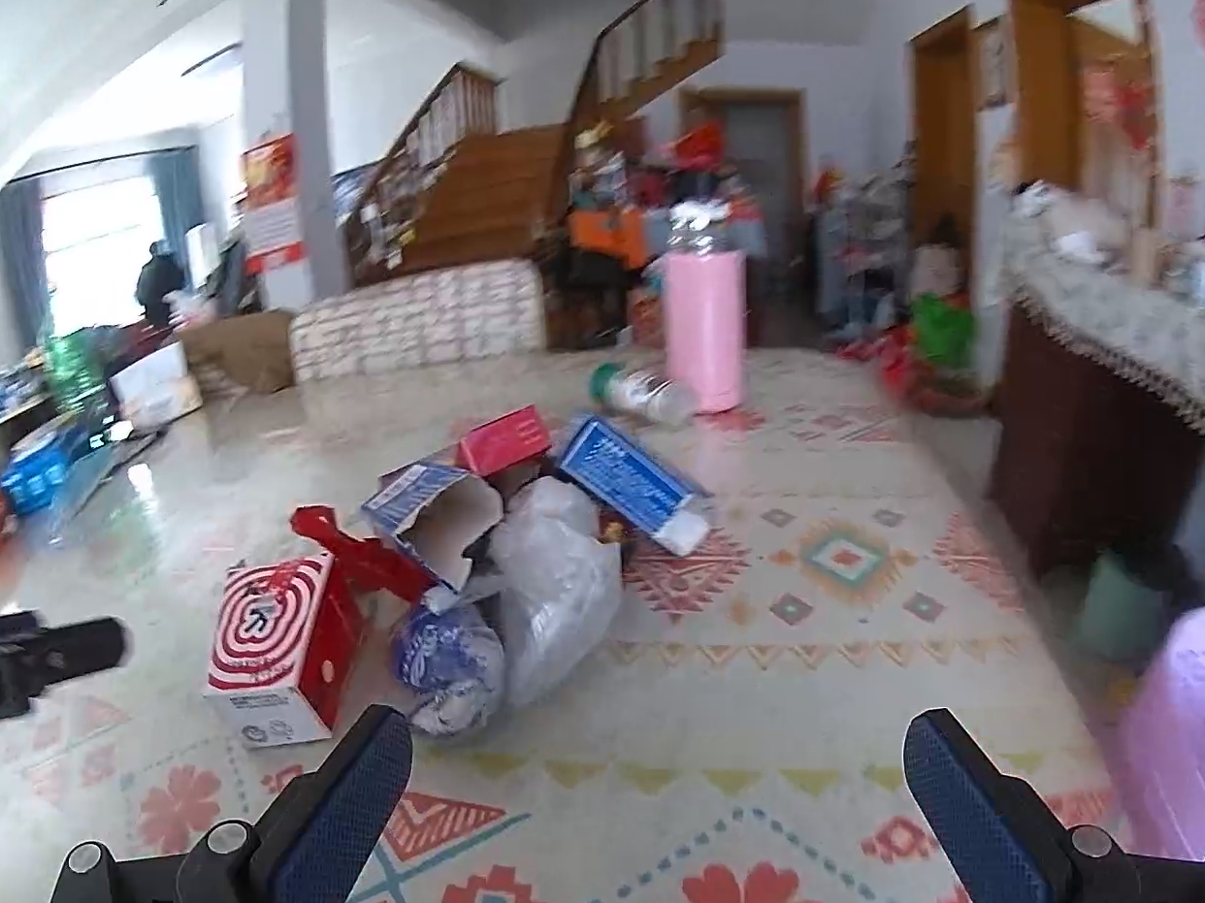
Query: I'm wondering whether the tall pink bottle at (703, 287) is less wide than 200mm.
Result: Yes
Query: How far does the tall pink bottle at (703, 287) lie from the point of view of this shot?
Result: It's 465mm away.
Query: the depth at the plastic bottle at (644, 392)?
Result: 490mm.
